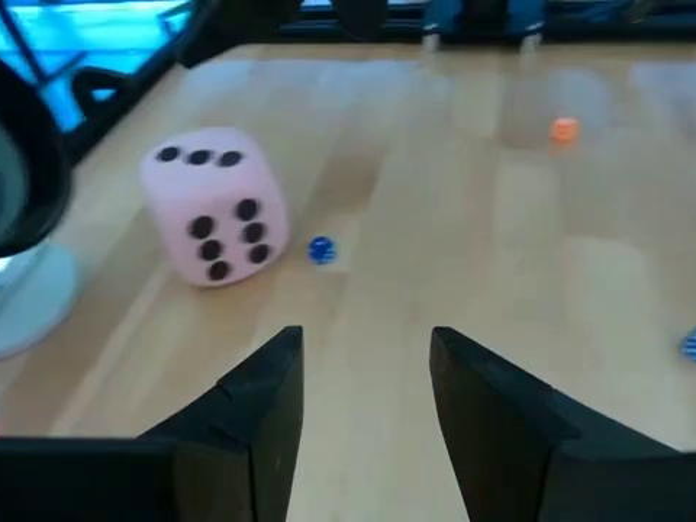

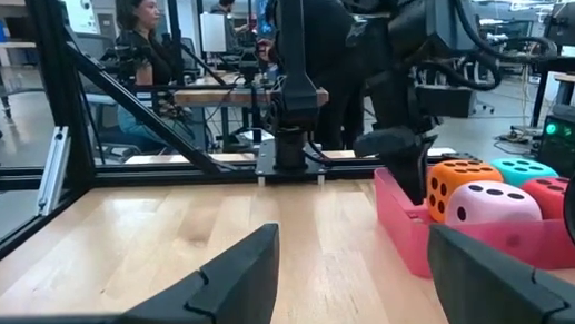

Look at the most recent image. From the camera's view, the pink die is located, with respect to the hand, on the right.
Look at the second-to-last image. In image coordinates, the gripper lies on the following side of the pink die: right.
